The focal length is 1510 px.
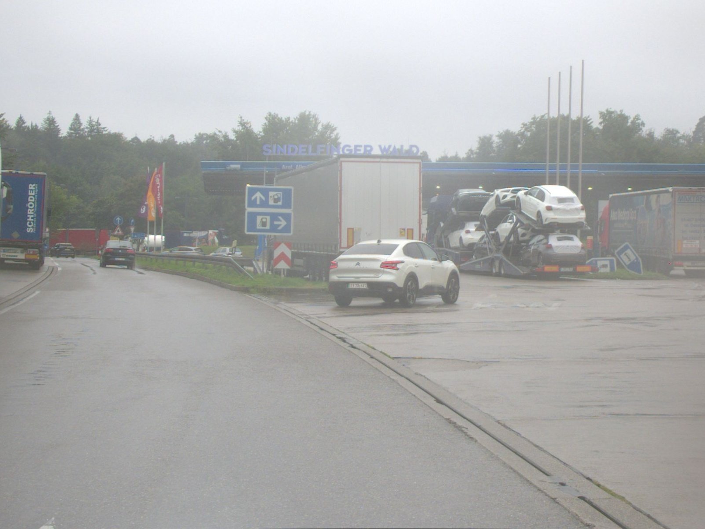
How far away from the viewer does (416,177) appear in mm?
45221

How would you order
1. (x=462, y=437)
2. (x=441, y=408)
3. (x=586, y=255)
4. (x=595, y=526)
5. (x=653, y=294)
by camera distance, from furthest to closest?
(x=653, y=294) > (x=586, y=255) > (x=441, y=408) > (x=462, y=437) > (x=595, y=526)

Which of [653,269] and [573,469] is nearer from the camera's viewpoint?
[573,469]

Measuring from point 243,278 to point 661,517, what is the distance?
37.4 m

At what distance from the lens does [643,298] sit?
63172 millimetres

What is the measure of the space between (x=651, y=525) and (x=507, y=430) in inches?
156

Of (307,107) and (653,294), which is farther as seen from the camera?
(653,294)

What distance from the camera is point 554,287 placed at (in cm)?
5795

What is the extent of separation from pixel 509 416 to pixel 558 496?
14.2ft

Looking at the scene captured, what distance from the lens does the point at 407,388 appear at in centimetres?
1583

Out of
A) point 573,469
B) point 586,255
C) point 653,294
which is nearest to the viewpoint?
point 573,469

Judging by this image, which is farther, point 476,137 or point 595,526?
point 476,137

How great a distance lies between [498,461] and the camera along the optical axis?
10.5 metres

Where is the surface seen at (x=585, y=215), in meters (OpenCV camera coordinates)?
(8.97, -1.87, 58.01)

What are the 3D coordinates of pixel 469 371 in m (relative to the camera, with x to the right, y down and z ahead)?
(1.39, 1.26, 17.89)

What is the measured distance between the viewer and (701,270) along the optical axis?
66.5 metres

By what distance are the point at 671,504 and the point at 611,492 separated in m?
0.80

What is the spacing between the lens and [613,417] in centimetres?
1313

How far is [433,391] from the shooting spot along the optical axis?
1569 cm

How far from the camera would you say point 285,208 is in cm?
4782

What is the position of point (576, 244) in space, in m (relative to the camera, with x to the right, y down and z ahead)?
(8.60, -0.76, 57.80)

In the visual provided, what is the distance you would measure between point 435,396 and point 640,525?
6666 millimetres

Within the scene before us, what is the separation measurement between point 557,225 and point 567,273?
1.91m
